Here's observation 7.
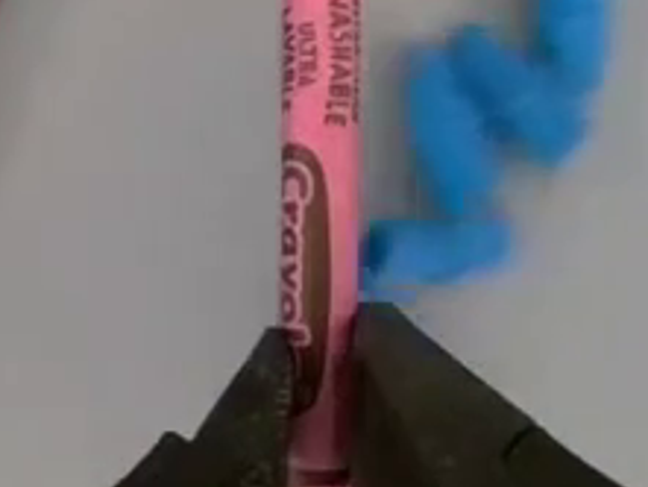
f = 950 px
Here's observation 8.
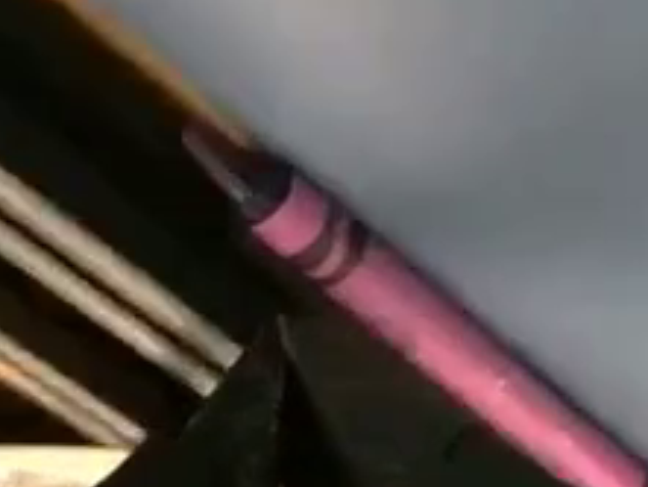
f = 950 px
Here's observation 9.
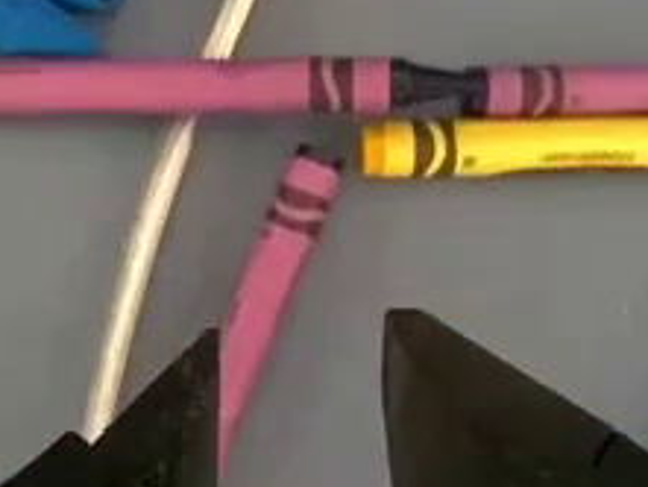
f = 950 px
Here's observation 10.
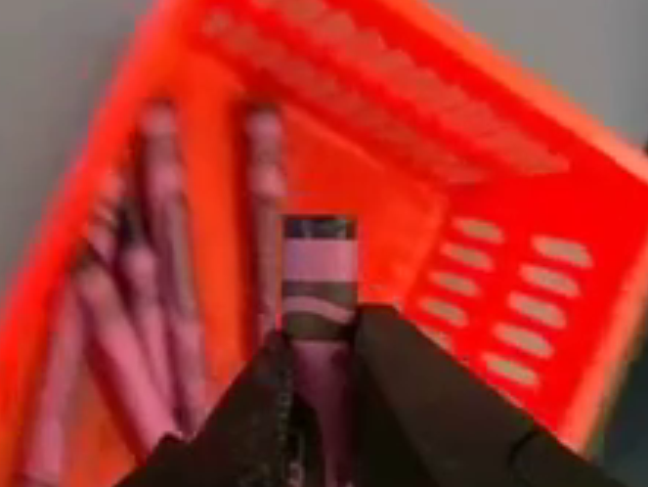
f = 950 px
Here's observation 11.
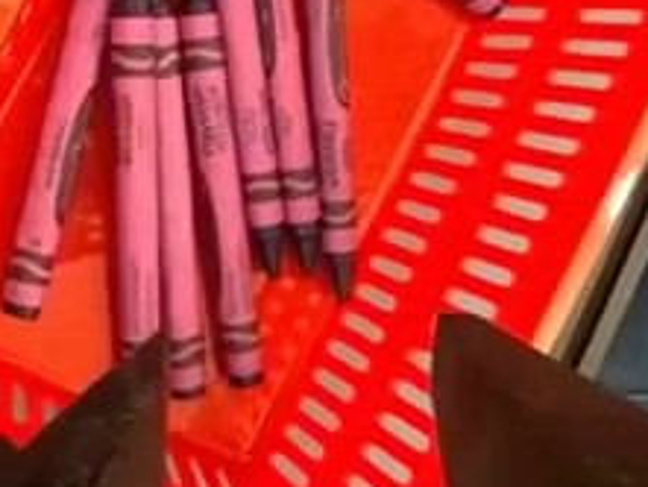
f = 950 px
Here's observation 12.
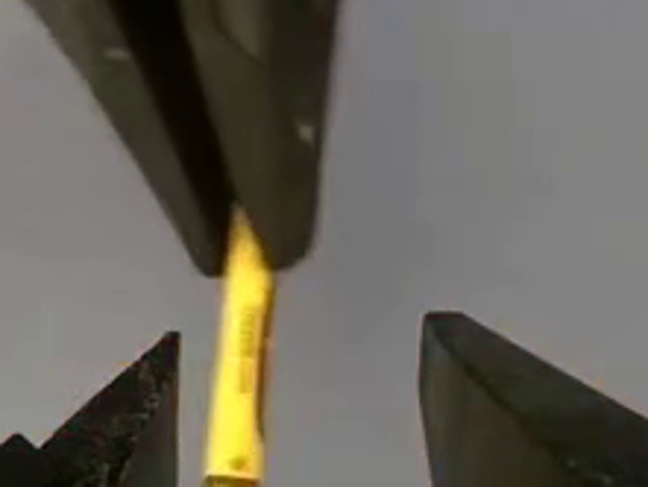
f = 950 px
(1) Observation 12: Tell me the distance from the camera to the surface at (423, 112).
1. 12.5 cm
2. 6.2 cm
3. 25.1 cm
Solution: 3
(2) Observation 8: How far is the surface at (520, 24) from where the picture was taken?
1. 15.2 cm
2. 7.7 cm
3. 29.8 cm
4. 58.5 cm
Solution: 2
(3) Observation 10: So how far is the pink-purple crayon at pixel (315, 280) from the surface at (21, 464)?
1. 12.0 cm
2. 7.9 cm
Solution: 1
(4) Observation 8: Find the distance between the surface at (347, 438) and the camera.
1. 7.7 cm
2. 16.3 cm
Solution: 1
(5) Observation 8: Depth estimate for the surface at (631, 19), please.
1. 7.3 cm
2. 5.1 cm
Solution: 1
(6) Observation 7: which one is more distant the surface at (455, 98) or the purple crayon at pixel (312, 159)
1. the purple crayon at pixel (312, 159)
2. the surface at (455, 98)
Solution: 2
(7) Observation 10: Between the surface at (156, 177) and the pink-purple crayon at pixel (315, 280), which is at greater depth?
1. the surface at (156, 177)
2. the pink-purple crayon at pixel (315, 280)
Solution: 1
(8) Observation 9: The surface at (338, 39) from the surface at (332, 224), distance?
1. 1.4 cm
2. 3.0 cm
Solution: 2
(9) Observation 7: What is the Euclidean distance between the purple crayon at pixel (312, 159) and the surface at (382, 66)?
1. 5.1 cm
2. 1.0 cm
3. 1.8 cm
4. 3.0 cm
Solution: 1
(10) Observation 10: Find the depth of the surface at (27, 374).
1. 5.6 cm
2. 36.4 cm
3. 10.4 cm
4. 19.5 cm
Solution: 4
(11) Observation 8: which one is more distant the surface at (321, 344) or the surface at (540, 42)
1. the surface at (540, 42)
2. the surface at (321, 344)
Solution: 2
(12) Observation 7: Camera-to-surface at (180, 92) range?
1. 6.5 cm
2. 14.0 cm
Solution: 2
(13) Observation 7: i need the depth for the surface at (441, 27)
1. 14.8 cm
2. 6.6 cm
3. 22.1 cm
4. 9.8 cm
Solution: 1
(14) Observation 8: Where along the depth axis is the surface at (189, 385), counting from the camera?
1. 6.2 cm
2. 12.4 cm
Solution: 2
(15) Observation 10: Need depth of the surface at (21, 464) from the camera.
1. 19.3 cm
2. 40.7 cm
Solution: 1
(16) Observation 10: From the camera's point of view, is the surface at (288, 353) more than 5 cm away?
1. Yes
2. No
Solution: 1
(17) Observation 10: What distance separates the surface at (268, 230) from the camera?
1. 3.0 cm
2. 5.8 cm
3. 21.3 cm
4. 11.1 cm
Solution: 3
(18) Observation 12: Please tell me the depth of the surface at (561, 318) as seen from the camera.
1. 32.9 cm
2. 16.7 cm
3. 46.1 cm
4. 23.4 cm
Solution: 4
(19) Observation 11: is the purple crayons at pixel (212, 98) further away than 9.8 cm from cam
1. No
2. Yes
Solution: 2
